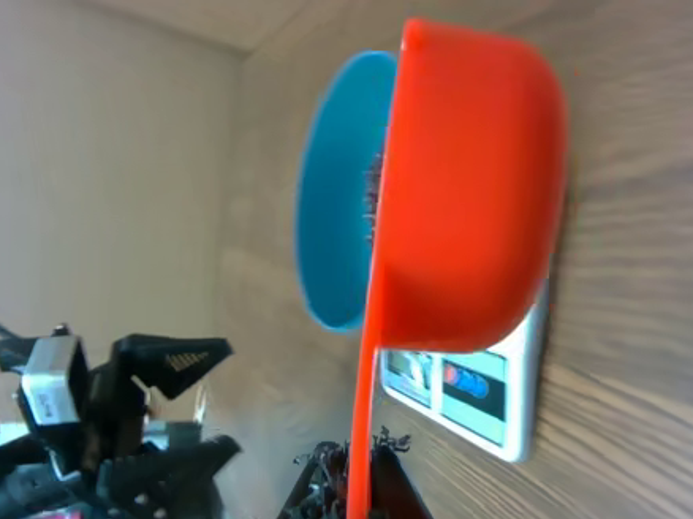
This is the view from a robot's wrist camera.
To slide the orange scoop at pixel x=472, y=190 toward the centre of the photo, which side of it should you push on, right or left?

right

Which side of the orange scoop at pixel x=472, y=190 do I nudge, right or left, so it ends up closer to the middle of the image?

right

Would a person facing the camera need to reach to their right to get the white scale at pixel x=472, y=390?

no

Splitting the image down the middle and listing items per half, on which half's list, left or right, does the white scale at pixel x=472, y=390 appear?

right

